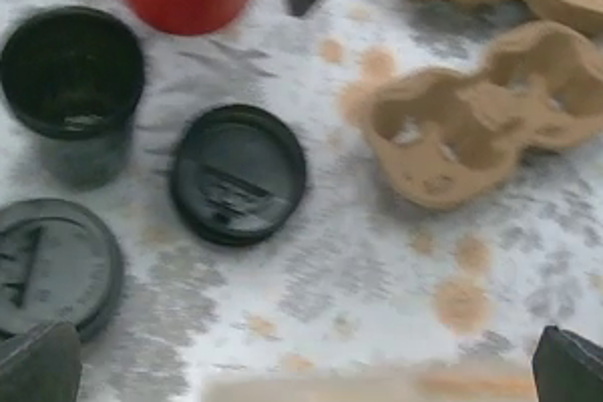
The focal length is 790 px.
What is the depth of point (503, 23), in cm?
67.1
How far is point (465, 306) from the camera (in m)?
0.564
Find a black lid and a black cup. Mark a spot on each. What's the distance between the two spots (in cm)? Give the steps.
Black lid: at (238, 181), depth ≈ 53.2 cm
Black cup: at (73, 67), depth ≈ 51.7 cm
Difference in the image plane ≈ 13.0 cm
Depth difference = 53.2 − 51.7 = 1.5 cm
Distance = √(difference in the image plane² + depth difference²) = √(13.0² + 1.5²) = 13.1 cm
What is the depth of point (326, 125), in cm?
60.2
